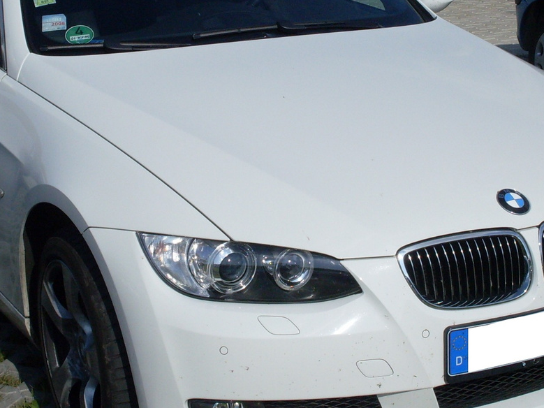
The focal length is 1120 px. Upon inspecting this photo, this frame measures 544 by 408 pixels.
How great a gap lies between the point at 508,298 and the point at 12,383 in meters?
1.75

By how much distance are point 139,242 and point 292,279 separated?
0.39 meters

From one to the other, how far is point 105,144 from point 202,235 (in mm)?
498

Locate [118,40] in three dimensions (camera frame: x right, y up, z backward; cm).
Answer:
(-51, 54, -367)

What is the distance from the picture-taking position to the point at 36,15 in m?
3.70

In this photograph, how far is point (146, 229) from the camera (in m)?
2.76

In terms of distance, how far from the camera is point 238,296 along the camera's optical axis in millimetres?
2700

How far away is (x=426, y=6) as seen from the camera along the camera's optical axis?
14.4ft

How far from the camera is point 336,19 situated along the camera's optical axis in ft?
13.1

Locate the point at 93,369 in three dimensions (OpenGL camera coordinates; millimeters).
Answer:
(-472, -438, -3018)

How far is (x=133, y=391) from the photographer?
9.45 ft

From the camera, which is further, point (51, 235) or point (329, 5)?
point (329, 5)

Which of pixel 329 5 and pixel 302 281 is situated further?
pixel 329 5

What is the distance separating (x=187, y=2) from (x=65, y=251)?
1.25 metres

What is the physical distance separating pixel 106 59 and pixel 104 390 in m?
1.14

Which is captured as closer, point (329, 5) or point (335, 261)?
point (335, 261)

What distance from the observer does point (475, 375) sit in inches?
109

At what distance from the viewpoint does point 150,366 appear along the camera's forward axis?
8.98 ft

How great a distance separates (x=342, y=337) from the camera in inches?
104

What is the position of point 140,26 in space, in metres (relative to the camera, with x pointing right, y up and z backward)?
(-0.44, 0.60, -3.75)

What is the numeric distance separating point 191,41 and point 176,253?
1209mm
